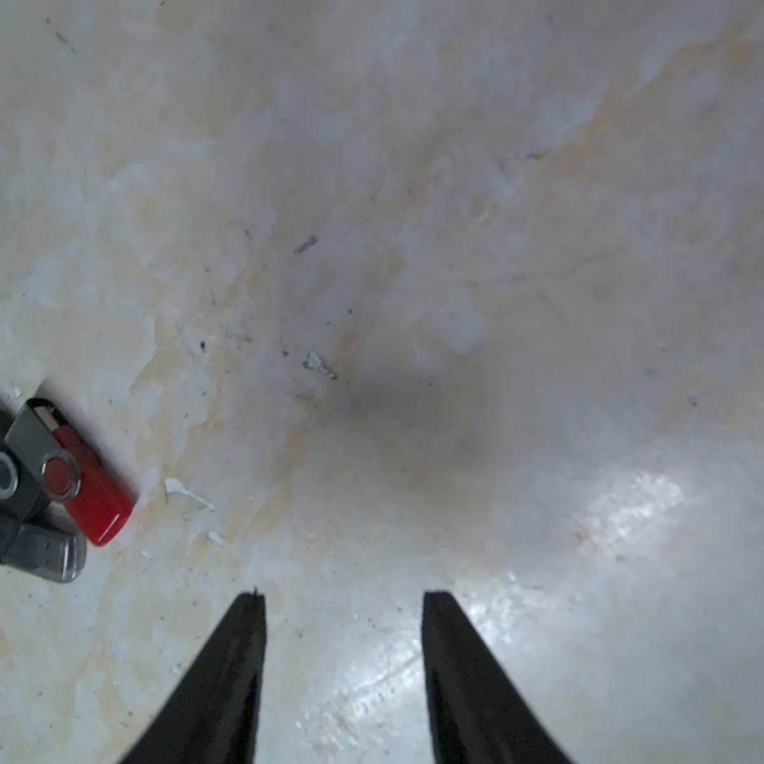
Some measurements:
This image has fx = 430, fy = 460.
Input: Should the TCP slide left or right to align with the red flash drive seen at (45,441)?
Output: left
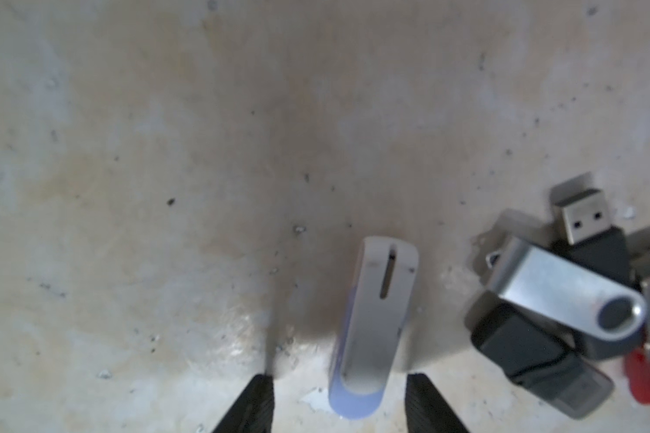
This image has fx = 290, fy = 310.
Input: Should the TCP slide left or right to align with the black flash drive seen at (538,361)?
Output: right
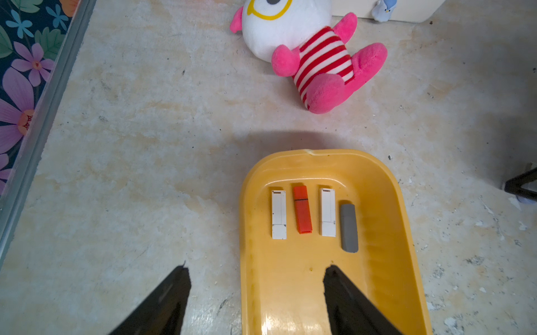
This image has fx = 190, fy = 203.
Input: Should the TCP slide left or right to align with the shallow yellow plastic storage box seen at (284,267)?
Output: right
